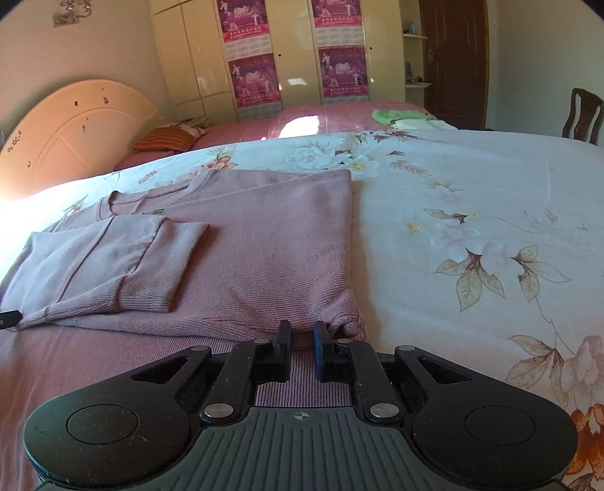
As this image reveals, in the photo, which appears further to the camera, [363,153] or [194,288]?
[363,153]

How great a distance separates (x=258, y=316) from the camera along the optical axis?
165mm

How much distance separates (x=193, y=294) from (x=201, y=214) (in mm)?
107

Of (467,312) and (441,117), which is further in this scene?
(441,117)

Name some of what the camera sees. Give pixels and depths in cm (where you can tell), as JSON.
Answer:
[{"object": "green cloth", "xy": [393, 115], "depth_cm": 126.8}, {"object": "chair", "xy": [581, 113]}, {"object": "dark door", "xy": [453, 57], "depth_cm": 202.3}]

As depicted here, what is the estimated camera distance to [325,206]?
23.9cm

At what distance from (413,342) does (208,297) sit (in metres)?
0.13

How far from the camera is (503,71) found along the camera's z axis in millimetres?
1890

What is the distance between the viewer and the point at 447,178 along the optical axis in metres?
0.27

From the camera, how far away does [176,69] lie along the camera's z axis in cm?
184.1

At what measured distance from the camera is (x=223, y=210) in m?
0.27

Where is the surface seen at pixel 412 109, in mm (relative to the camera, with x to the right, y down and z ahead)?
(673, -933, 1461)

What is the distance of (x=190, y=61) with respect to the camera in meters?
1.81

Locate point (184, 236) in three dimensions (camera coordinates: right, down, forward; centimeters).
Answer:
(-10.3, -2.2, 23.3)

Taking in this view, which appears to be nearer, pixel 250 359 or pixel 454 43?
pixel 250 359

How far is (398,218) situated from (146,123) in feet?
6.99

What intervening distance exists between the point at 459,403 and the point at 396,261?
0.474ft

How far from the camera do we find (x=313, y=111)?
1576mm
